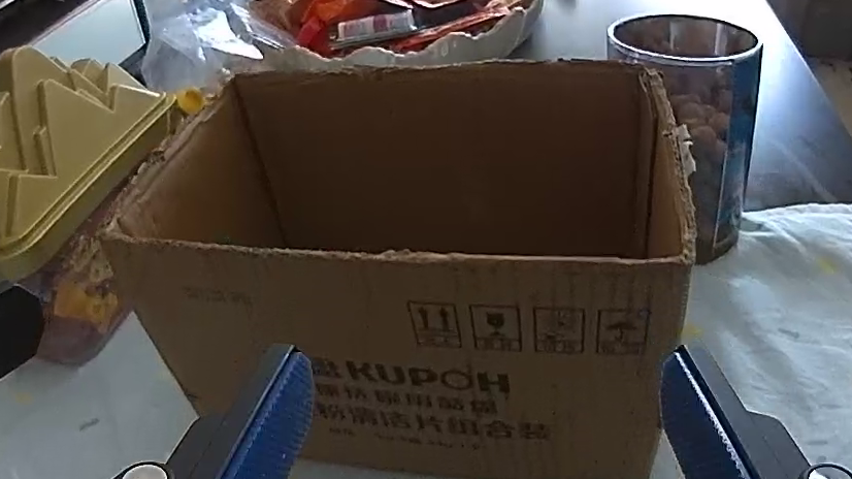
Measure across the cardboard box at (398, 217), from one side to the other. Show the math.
True size ~ 20.3 cm
Edges: (387, 468), (406, 68)
Apparent size = sqrt((406 - 387)**2 + (468 - 68)**2) = 400 px
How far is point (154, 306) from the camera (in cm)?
24.2
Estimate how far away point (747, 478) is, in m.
0.08
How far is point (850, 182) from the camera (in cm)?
46.5
